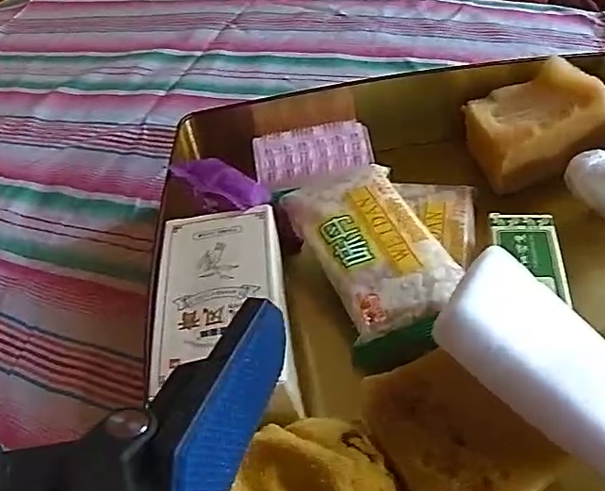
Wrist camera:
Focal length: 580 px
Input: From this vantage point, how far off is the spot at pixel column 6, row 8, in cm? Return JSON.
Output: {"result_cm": 64.7}
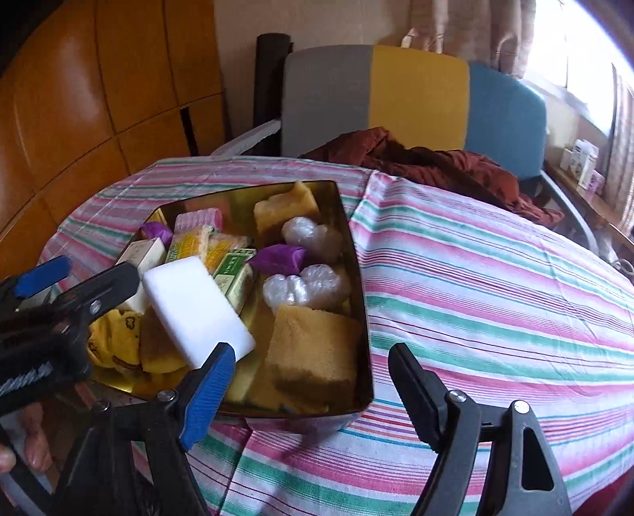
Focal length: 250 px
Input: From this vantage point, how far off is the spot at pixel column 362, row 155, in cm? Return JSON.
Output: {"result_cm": 55.3}
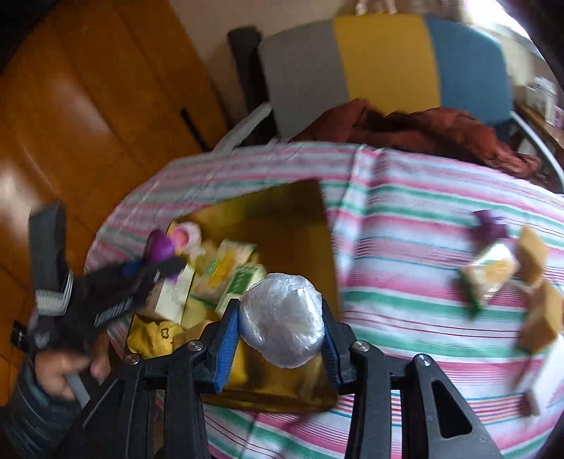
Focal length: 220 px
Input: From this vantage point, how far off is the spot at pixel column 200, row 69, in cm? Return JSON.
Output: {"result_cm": 95.9}
